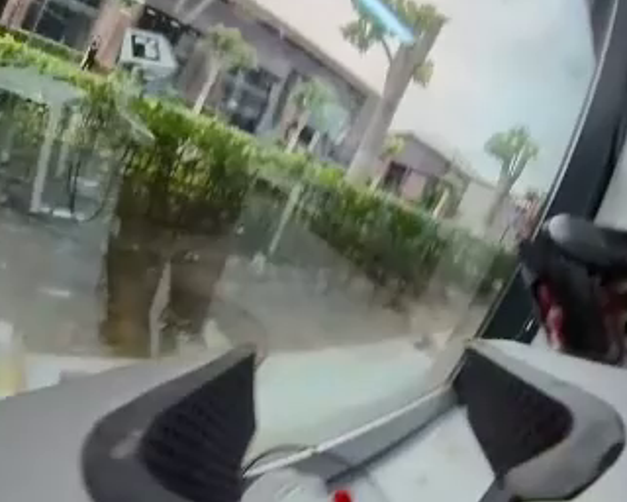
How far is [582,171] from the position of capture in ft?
2.59

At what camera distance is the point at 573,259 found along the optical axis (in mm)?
168

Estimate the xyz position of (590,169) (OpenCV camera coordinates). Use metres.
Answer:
(0.998, -0.264, 0.769)

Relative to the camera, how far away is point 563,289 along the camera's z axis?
18.6cm

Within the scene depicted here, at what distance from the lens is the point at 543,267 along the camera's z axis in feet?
0.63

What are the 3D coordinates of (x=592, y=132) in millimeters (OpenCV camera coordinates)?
(1020, -407, 744)

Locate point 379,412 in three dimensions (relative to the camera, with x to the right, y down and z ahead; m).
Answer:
(0.180, 0.480, 0.820)

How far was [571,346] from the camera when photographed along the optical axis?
0.620ft

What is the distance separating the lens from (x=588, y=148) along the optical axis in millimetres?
762

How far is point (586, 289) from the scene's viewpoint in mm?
179

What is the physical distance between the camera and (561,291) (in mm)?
188

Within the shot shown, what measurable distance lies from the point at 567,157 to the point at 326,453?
1221mm

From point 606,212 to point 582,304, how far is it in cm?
191.6

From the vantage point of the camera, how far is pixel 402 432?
79.9 cm
